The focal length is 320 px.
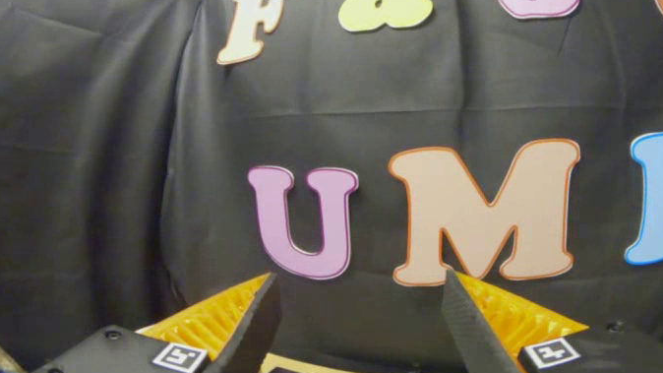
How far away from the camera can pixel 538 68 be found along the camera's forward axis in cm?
49.0

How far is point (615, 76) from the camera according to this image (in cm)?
41.2

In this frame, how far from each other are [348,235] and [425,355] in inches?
14.91

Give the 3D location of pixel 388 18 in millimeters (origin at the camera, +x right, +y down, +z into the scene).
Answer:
(120, -432, 625)

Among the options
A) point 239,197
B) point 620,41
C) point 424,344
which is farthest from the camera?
point 239,197

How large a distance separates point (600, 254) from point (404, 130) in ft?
1.64

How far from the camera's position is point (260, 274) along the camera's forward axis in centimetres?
80.9

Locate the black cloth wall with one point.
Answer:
(54, 155)

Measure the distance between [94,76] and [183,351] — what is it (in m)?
0.95

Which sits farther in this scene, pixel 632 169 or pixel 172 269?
pixel 172 269

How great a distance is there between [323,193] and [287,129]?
19.3 centimetres

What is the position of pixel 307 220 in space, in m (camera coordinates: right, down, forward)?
(-0.056, 0.091, 0.734)

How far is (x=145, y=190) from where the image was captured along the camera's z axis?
82.3cm

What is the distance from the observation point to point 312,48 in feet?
2.34

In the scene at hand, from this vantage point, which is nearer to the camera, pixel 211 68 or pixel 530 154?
pixel 530 154

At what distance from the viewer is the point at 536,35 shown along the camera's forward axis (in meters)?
0.48

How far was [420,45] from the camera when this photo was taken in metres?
0.59

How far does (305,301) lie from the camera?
2.471 feet
